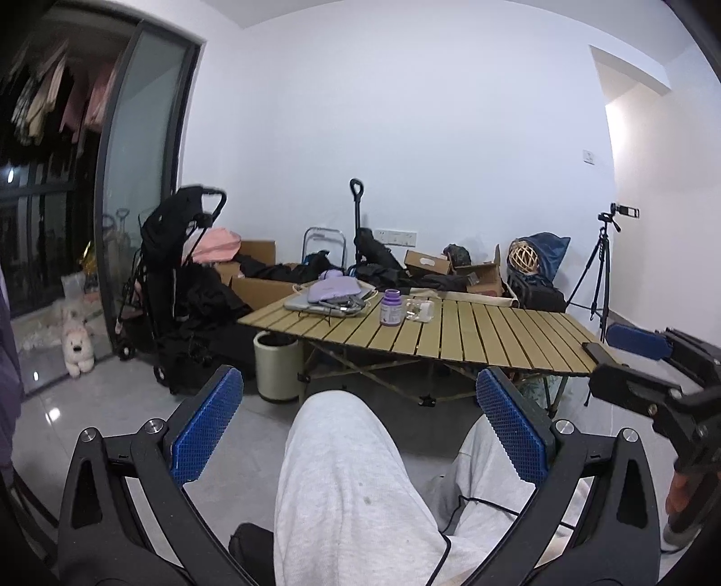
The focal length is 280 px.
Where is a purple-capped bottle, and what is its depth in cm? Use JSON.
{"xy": [391, 304], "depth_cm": 78.5}
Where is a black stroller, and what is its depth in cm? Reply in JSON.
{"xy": [166, 320], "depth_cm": 100.9}
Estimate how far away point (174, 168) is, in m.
1.513
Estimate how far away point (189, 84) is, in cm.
136.2
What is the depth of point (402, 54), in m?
1.362
